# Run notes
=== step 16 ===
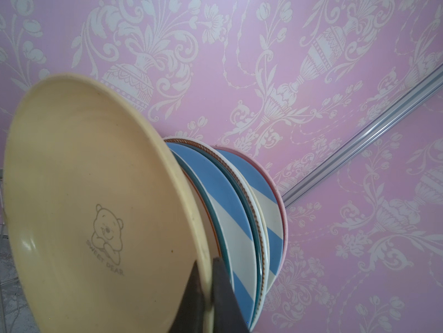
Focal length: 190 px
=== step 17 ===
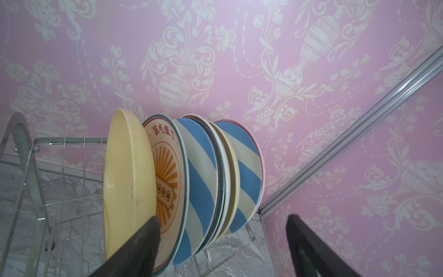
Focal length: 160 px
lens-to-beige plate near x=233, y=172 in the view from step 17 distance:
22 cm.
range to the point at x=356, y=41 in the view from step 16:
40 cm.
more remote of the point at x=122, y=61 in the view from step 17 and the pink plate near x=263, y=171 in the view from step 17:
The point at x=122, y=61 in the view from step 17.
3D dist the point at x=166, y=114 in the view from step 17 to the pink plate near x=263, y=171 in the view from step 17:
33 cm.
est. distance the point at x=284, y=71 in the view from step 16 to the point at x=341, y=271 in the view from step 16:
53 cm.
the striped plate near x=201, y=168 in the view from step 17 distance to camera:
21 cm.
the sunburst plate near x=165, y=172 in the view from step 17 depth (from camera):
22 cm.
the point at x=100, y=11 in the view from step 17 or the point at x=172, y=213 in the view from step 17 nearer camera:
The point at x=172, y=213 in the view from step 17.
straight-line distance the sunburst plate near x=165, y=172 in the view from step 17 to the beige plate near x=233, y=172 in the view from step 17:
10 cm.
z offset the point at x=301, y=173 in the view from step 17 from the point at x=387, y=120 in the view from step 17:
18 cm.
